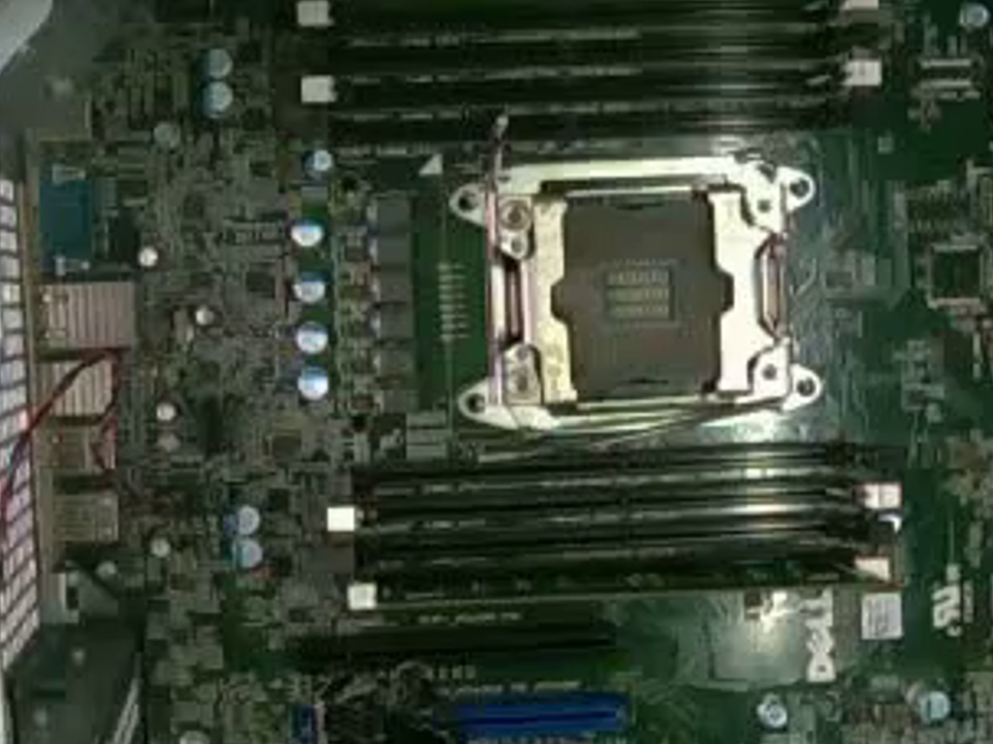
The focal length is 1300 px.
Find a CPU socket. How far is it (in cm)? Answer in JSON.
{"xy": [637, 273], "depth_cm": 35.8}
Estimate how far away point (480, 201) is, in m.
0.358
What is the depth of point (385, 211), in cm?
35.5
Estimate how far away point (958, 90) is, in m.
0.362
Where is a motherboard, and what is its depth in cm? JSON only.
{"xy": [571, 411], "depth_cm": 35.9}
